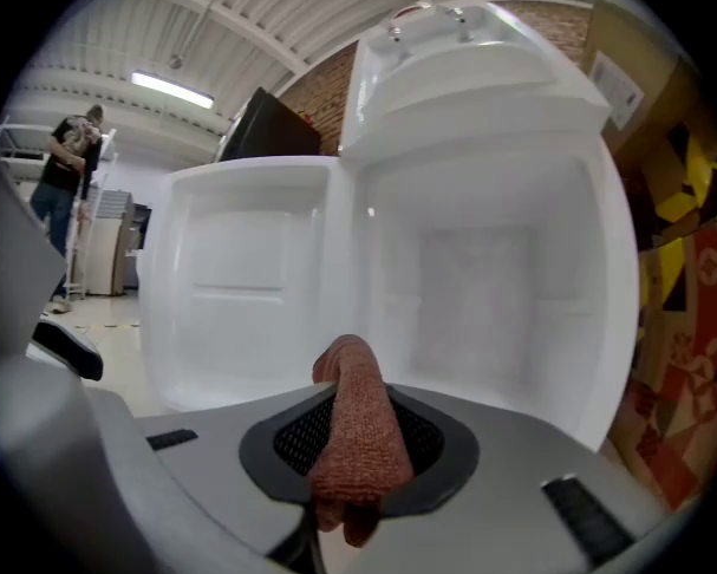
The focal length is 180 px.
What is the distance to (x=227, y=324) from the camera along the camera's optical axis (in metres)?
0.204

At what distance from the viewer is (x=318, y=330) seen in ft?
0.606

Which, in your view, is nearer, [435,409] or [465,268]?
[435,409]

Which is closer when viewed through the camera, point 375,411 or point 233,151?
point 375,411

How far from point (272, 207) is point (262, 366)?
0.699 ft

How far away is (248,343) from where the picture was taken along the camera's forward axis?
0.676 ft

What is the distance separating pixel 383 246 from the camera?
0.205m

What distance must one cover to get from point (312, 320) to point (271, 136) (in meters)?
0.789

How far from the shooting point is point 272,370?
0.206 metres

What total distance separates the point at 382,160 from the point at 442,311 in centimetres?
25.5

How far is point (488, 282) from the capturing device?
0.260 m

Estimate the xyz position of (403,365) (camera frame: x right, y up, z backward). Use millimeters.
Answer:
(78, -138, -293)

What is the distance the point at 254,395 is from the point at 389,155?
349 millimetres

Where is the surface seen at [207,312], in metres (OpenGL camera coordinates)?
(-0.206, -0.035, -0.201)

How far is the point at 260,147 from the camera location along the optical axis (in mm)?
523

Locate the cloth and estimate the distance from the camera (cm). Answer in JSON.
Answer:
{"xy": [358, 429], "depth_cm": 5.7}

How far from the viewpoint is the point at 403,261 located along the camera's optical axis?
0.864 ft
